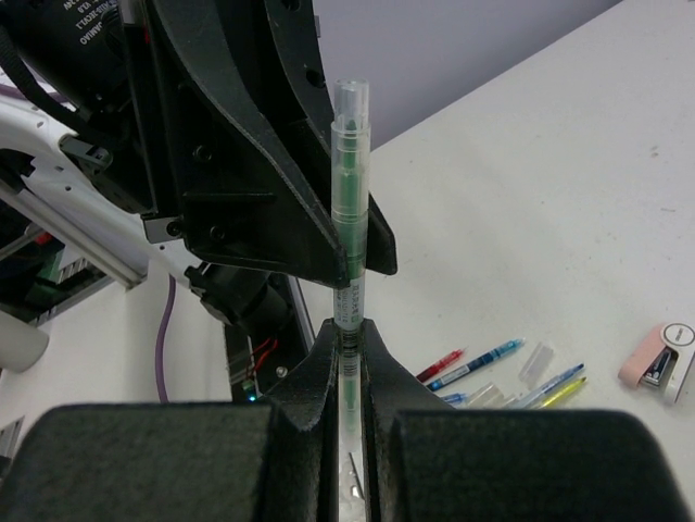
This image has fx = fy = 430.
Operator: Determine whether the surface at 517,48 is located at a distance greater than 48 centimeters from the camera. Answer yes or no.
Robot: yes
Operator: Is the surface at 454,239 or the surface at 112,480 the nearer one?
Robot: the surface at 112,480
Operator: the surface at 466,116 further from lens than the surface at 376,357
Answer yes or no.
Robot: yes
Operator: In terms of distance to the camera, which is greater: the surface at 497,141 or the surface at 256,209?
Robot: the surface at 497,141
